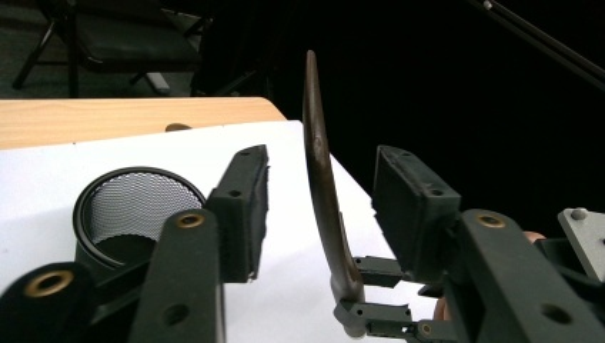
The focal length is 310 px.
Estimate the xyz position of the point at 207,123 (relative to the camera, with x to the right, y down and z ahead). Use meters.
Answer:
(-0.159, -0.080, 0.519)

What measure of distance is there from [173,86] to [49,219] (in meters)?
1.445

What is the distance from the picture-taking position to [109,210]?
0.810 ft

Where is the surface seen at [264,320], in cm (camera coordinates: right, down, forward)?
(-3.8, 15.2, 31.4)

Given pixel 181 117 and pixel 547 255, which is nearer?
pixel 547 255

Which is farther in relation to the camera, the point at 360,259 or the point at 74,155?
the point at 74,155

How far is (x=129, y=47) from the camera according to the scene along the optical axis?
0.905m

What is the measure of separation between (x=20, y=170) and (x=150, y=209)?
14.2 cm

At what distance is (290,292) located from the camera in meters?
0.351

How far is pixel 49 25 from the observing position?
0.852 m

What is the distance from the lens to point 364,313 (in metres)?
0.167

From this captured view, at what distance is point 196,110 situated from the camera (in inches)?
20.67

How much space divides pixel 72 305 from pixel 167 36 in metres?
1.185

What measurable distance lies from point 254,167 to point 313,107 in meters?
0.025

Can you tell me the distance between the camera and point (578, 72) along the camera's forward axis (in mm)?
819

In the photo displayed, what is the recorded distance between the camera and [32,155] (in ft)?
1.012

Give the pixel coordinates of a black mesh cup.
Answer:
(136, 207)

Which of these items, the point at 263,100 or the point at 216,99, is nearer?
the point at 216,99
